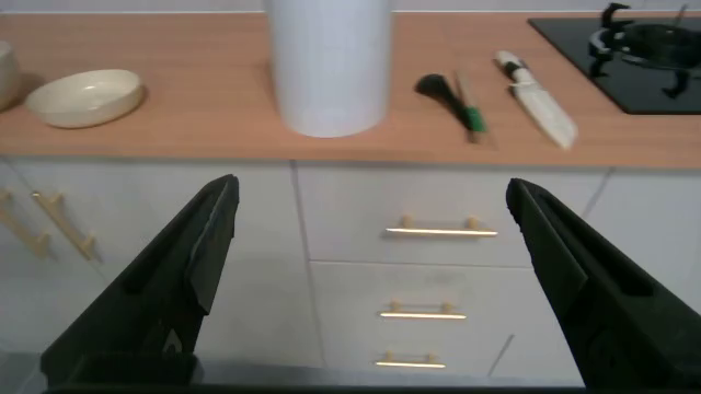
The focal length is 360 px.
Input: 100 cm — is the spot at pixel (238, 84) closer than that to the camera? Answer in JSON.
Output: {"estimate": true}
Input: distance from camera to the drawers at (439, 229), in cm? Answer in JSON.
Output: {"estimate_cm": 51.0}
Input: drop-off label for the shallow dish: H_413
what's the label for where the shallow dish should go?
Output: it's H_413
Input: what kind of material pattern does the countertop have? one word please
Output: woodgrain
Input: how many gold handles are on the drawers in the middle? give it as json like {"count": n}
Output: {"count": 3}
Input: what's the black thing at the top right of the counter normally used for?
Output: it's a stove top, used for cooking food.
